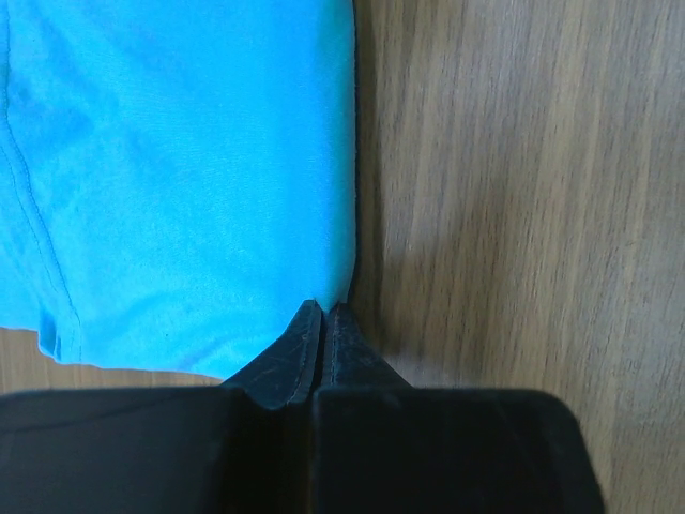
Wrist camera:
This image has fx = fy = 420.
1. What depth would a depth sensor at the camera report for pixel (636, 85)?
115 millimeters
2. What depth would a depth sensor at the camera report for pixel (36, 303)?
221 millimeters
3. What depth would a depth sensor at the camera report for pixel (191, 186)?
171 millimeters
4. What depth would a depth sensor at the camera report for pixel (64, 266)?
206 millimeters
